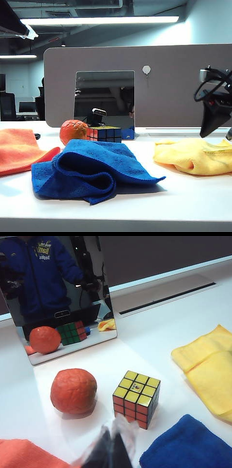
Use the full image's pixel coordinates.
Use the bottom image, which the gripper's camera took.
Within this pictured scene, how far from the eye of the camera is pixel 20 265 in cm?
39.0

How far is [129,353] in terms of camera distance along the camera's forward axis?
0.474m

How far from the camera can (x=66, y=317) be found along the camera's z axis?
458 mm

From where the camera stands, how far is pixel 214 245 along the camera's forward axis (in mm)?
804

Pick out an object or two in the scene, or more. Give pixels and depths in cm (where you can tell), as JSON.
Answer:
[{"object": "blue cloth", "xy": [200, 444], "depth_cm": 29.3}, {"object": "mirror", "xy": [50, 299]}, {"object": "orange fruit", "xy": [74, 390], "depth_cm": 32.3}]

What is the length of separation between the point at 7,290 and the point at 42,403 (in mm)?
204

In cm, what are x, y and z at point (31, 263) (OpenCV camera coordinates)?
(-14.6, -15.3, 39.6)

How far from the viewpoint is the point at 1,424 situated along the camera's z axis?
0.363 m

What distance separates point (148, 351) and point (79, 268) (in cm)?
21.9

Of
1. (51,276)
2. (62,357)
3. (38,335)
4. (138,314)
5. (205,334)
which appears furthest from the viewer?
(138,314)

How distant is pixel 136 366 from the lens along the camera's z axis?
443 mm

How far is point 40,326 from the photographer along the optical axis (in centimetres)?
44.5

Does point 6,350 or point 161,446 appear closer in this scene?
point 161,446

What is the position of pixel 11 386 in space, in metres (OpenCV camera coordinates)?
(-0.192, 0.063, 0.424)

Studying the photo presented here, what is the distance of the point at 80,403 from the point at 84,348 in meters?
0.186

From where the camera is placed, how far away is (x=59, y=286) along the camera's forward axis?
1.416 feet

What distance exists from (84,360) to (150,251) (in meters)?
0.437

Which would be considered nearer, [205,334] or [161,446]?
[161,446]
